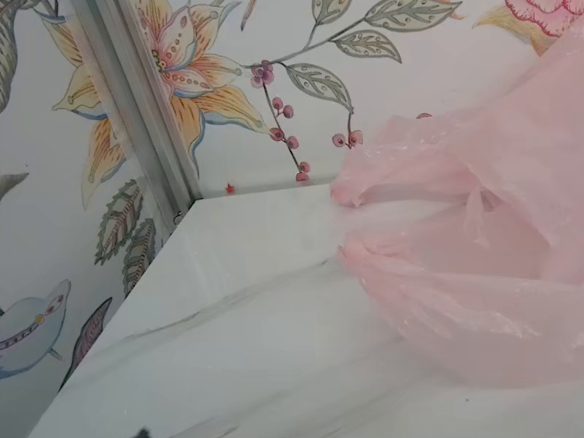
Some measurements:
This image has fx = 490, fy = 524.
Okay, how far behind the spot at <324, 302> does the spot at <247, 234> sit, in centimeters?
10.5 cm
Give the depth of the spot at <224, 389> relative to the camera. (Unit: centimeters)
31.8 cm
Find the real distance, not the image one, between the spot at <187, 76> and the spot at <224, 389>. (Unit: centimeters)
31.9 cm
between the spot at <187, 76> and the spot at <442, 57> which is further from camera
the spot at <187, 76>
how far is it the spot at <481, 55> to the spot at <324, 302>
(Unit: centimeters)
27.6 cm
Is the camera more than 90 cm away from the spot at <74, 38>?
no
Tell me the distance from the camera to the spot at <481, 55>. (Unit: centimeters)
44.8 cm
